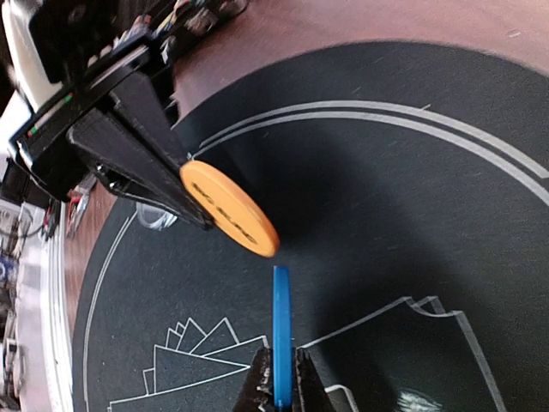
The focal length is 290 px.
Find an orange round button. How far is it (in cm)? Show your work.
Pixel: (237, 215)
Opposite edges: (186, 164), (274, 252)
Size in the image = √((274 − 186)² + (252 − 164)²) = 124 px
True size ≈ 4.8 cm
Depth = focal length × true size ÷ size in the image = 290 × 4.8 ÷ 124 = 11.2 cm
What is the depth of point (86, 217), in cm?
31.8
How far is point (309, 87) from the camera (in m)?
0.158
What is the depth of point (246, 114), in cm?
18.1
